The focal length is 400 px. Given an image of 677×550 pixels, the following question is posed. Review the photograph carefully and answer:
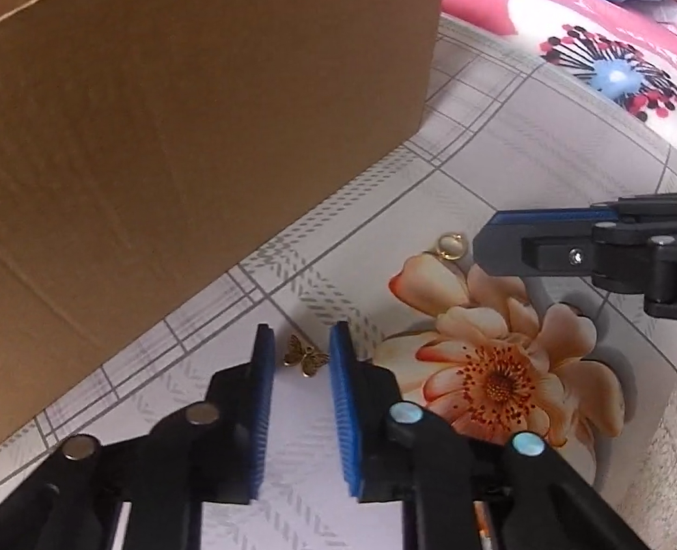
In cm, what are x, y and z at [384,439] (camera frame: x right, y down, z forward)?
(1.0, 3.4, 7.7)

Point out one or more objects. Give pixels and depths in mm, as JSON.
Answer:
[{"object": "small butterfly charm", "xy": [306, 355], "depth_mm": 129}]

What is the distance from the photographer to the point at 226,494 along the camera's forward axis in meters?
0.068

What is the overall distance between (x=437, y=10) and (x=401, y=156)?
71mm

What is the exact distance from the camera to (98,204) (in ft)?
0.259

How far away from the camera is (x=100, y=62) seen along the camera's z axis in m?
0.056

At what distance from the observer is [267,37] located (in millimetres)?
83

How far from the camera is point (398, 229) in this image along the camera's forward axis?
15.8cm

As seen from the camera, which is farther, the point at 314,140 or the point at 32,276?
the point at 314,140

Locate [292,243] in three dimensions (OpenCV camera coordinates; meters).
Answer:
(-0.018, -0.012, 0.152)

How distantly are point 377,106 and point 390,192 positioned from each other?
0.039 m

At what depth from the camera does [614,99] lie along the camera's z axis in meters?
0.209

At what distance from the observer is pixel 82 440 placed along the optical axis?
2.50 inches

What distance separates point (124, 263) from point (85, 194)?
2.9cm

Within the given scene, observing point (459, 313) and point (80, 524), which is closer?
point (80, 524)

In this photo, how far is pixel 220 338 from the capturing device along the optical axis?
13.1 centimetres

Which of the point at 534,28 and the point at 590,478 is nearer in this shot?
the point at 590,478

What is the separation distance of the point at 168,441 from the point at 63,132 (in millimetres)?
64
